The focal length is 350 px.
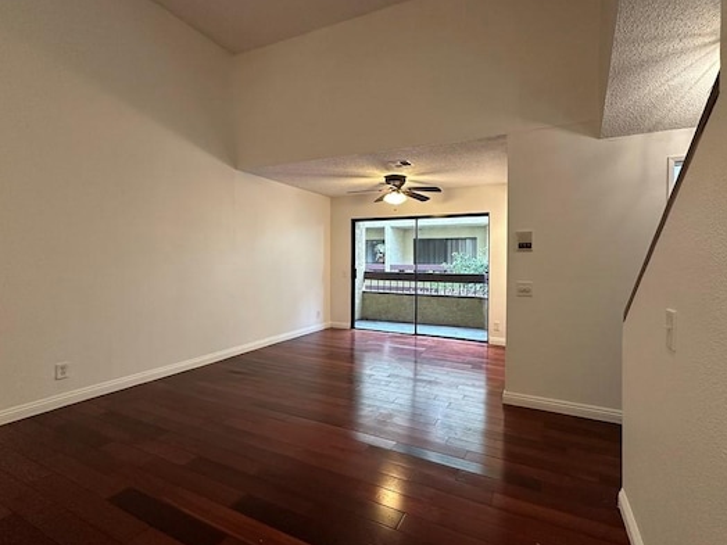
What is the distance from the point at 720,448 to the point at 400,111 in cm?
355

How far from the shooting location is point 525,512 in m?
1.80

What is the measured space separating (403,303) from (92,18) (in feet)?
19.9

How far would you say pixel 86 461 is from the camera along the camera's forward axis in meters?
2.35

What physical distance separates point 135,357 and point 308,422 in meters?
2.18

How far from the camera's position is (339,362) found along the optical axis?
4.49 m

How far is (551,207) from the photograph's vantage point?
302cm

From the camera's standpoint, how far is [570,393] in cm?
299

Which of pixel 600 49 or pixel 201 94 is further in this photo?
pixel 201 94

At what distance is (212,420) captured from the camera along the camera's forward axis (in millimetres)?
2901

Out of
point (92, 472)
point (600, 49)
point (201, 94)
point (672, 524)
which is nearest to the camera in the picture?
point (672, 524)

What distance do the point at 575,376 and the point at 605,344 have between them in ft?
1.23

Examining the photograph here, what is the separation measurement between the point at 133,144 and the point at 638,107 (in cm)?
452

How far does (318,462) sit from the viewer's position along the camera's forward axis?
2279mm

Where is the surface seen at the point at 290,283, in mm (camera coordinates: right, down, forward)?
(-1213, 180, 5934)

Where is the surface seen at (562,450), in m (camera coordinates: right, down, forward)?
(1.40, 1.24, 2.40)

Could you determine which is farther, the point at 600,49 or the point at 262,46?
the point at 262,46

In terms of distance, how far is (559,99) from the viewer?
2934 mm

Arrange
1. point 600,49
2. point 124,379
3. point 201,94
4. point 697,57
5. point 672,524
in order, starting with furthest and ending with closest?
point 201,94 > point 124,379 > point 600,49 > point 697,57 > point 672,524

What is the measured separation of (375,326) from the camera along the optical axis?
7007mm

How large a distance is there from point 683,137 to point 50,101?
5.24 metres

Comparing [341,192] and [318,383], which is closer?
[318,383]

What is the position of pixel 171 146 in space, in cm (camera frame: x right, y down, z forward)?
(-218, -145, 404)
